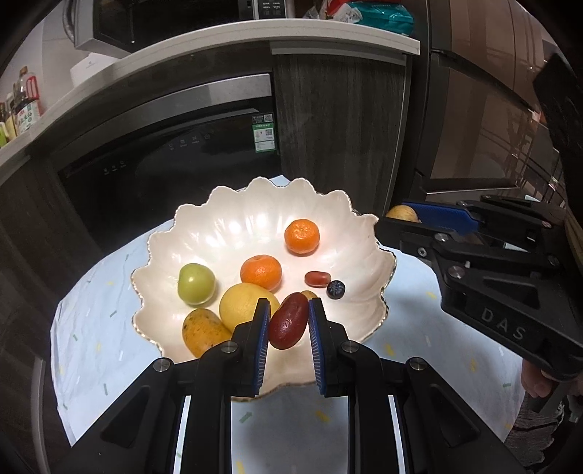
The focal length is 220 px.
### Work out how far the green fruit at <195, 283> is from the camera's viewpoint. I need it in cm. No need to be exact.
23

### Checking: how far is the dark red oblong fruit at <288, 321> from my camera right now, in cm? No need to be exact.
11

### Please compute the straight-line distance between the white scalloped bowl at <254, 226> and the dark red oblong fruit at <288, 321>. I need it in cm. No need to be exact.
23

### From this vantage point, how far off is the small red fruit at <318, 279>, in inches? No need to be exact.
10

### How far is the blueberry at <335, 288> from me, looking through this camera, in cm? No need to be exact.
24

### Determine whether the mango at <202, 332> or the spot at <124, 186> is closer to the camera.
mango at <202, 332>

